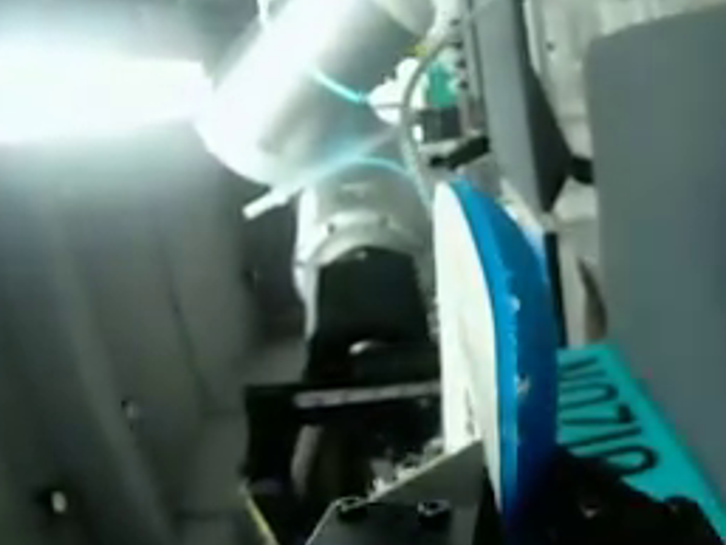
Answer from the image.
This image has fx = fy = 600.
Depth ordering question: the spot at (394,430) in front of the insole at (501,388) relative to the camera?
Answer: No.
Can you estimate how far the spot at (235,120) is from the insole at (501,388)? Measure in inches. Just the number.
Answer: 13.1
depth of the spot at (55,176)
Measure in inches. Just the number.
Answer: 119.0
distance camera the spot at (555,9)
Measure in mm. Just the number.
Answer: 1236
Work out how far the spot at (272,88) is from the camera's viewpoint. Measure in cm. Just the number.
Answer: 37.0
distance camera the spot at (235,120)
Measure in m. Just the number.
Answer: 0.385
